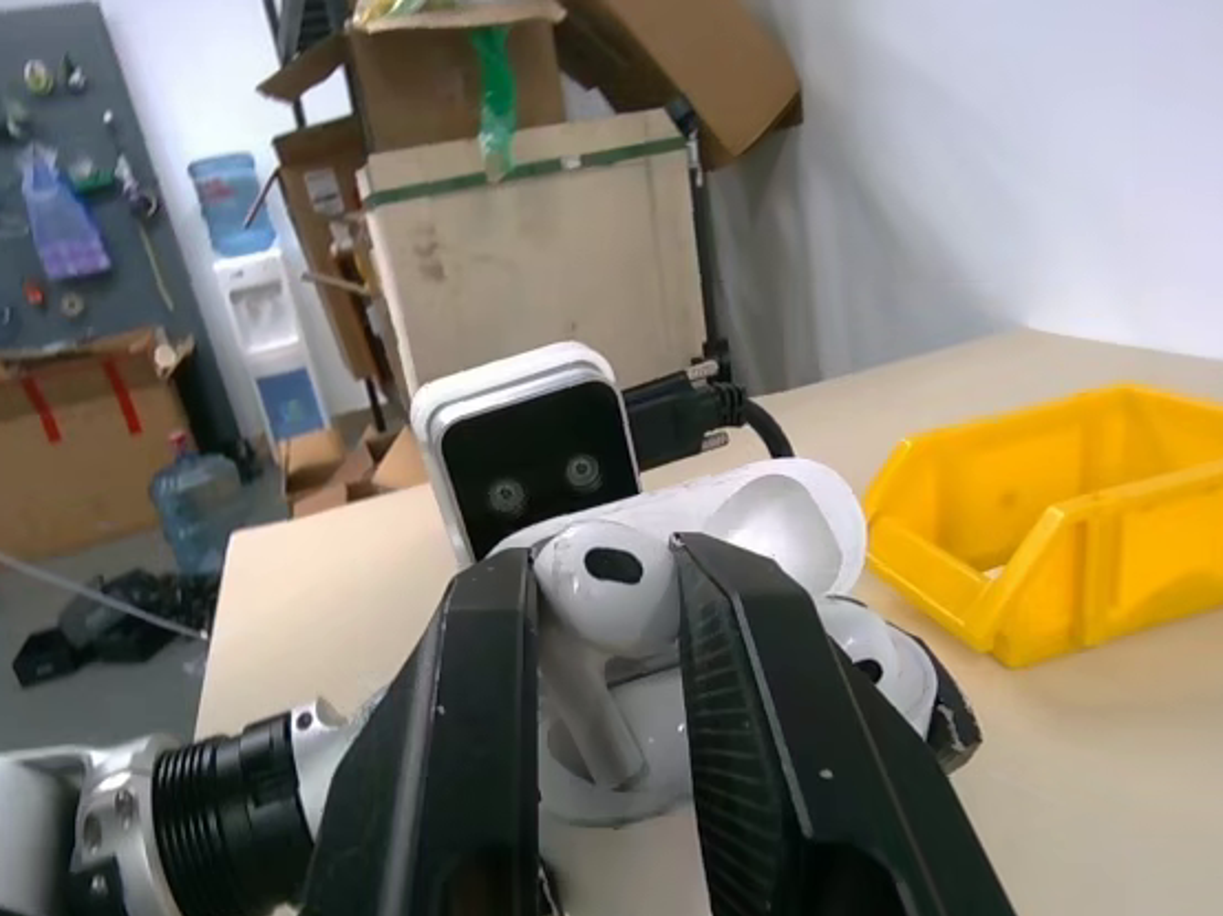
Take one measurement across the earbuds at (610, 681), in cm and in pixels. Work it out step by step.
Physical size: about 3.3 cm
Endpoints: (602, 521), (616, 789)
Size in the image = sqrt((616 - 602)^2 + (789 - 521)^2) = 268 px
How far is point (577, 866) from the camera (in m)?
0.109
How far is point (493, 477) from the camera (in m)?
0.183
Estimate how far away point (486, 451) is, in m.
0.180
